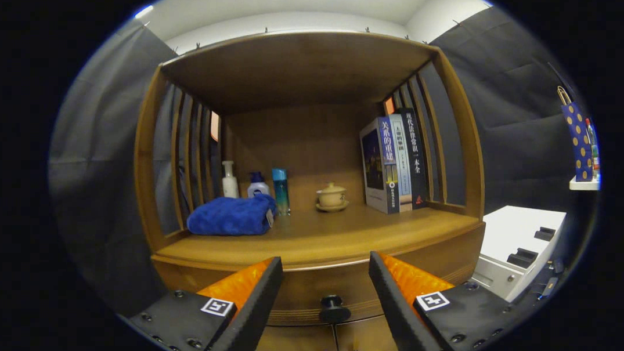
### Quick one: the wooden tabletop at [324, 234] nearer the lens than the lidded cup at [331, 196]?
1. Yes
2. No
1

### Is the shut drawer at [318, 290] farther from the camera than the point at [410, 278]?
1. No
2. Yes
2

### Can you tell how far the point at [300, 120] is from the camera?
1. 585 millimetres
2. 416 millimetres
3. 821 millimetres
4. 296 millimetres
1

